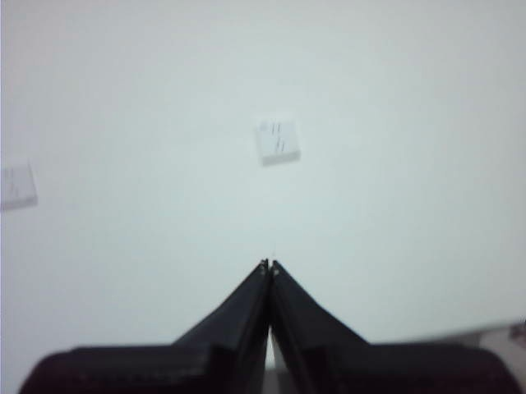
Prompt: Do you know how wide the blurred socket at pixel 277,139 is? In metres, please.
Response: Approximately 0.091 metres

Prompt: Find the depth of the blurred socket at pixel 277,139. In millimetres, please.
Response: Approximately 823 millimetres

